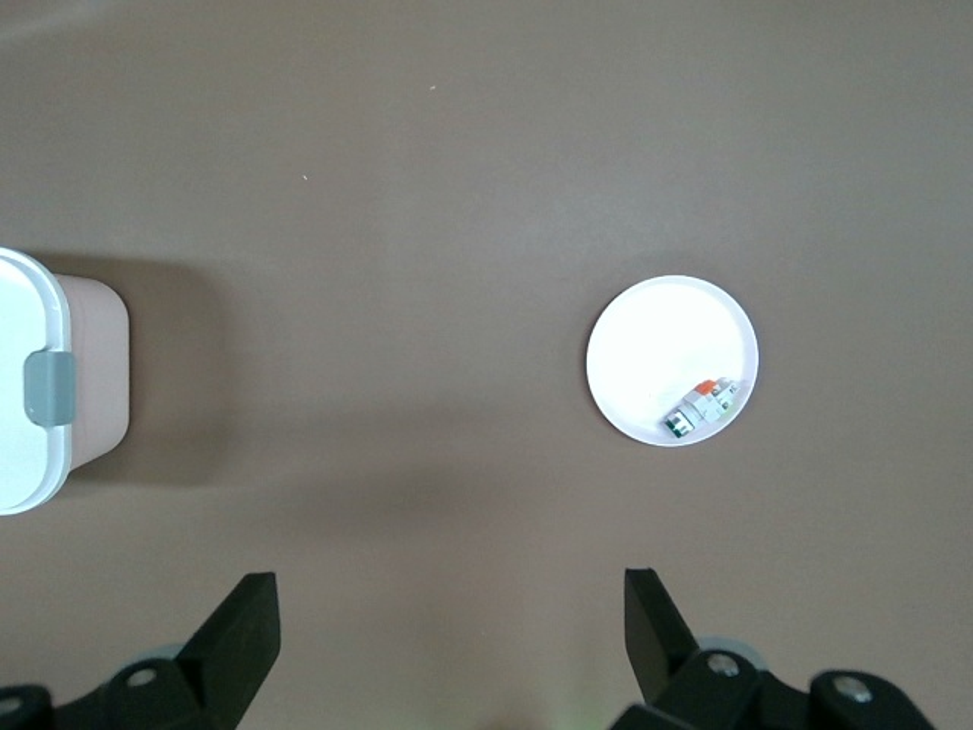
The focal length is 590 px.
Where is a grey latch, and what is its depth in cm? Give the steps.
Pixel: (49, 385)
Edge pixels: (50, 350), (50, 426)
Apparent span = 426 − 350 = 76 px
True span ≈ 6.6 cm
Depth = focal length × true span / apparent span = 590 × 6.6 / 76 = 51.2 cm
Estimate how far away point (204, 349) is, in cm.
65.7
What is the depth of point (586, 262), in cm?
64.2
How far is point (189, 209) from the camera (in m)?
0.64
